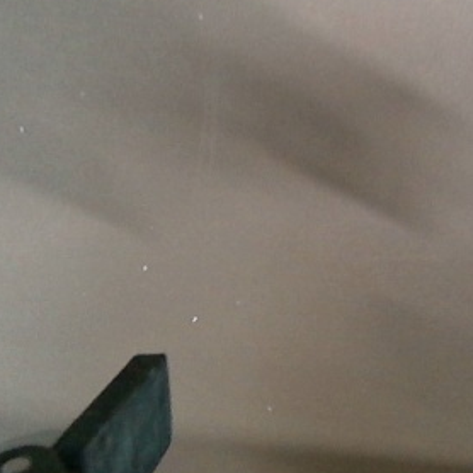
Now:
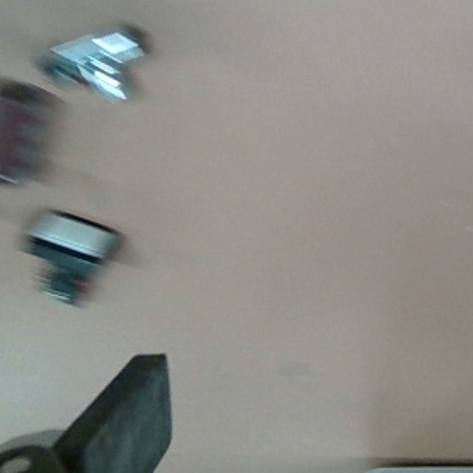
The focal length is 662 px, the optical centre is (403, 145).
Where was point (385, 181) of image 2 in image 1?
[14, 213]
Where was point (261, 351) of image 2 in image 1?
out of view
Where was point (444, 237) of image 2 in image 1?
[142, 330]
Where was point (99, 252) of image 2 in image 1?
out of view
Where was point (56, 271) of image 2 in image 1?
out of view
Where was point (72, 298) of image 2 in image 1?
out of view
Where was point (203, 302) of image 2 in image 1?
out of view
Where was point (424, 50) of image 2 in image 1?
out of view
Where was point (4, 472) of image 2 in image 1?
on the gripper
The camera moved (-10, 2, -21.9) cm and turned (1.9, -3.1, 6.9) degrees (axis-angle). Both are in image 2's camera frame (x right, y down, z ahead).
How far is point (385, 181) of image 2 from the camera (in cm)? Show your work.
Same point in image 1: (14, 213)
Lens distortion: small
Without the rotation = (14, 213) rotated by (-1.9, 3.1, -6.9) degrees = (71, 276)
Shift in x = 71 - 385 = -314 px
Pixels from centre = 71 - 403 = -332 px
Depth = (focal length × move right - pixels from centre × move ahead) / shift = (662 × (-10) - (-332) × (-21.9)) / (-314) = (-6620 - 7270.8) / (-314) = -13890.8 / (-314) = 44.2 cm
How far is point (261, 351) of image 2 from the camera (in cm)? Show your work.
Same point in image 1: out of view, so can't triangulate
Depth by eye ≈ 48.7 cm
